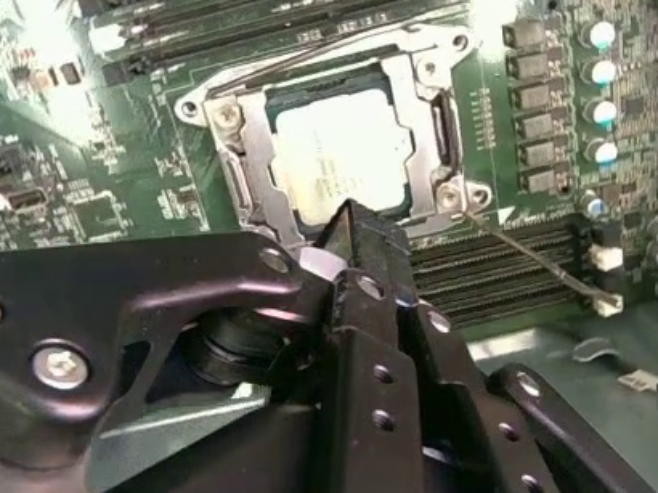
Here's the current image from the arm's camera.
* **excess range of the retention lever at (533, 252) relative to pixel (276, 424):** 0.166 meters
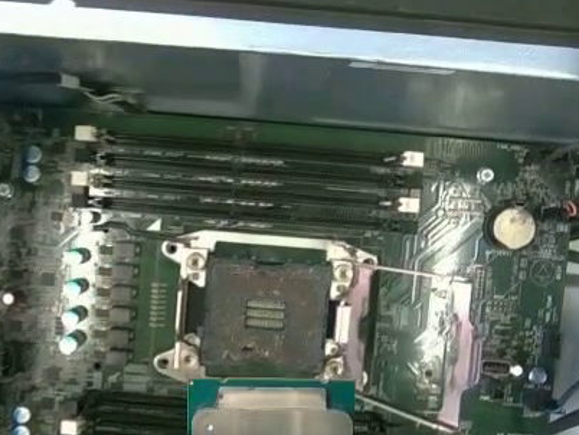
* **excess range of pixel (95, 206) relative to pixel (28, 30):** 0.139 meters
